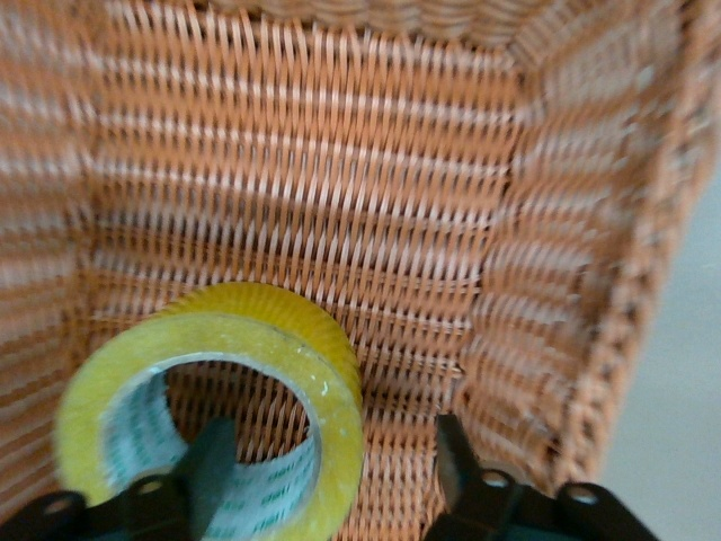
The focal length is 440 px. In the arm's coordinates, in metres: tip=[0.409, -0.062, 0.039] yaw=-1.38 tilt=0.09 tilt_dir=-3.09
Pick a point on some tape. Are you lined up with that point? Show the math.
Tape: at (116, 433)
Where the gripper would land: (334, 431)
Offset right in the picture ≈ -0.086 m
Offset up in the picture ≈ -0.004 m
Picture right, in the arm's axes = (cos(yaw), sin(yaw)) = (cos(-1.38), sin(-1.38)) = (0.190, -0.982)
Picture up, in the arm's axes = (-sin(yaw), cos(yaw)) = (0.982, 0.190)
Move = offset right × picture right + offset up × picture up = -0.086 × (0.190, -0.982) + (-0.004) × (0.982, 0.190) = (-0.020, 0.084) m
Target = tip + move = (0.409, -0.062) + (-0.020, 0.084) = (0.389, 0.022) m
Length of the move = √((-0.020)² + 0.084²) = 0.086 m
Lined up (within 0.02 m)? 0.086 ≥ 0.02, so no
